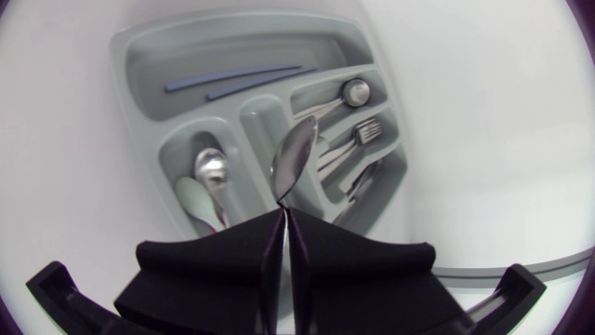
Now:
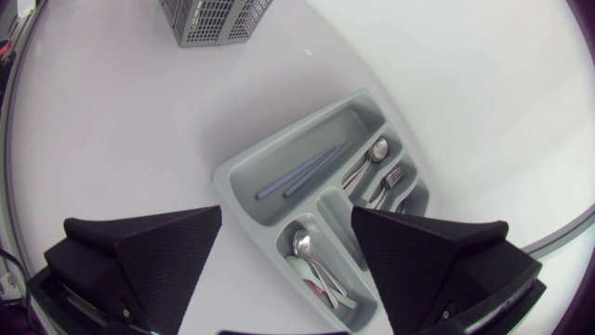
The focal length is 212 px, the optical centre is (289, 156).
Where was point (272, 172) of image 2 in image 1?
[200, 66]
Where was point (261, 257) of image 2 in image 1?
[147, 173]
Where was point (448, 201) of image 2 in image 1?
[422, 189]
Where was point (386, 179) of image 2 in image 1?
[359, 130]
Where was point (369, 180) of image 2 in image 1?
[336, 121]
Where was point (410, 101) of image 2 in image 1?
[406, 67]
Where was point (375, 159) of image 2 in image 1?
[350, 102]
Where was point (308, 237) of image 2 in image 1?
[220, 163]
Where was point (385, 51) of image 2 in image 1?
[392, 8]
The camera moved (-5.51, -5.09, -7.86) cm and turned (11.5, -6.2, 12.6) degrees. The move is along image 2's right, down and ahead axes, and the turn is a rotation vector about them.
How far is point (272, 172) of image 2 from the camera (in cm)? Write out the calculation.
In image 1: (200, 66)
Lens distortion: too large to triangulate
Depth by eye ≈ 27.4 cm
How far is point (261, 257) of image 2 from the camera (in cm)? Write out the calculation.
In image 1: (147, 173)
Lens distortion: too large to triangulate
Depth by eye ≈ 21.9 cm
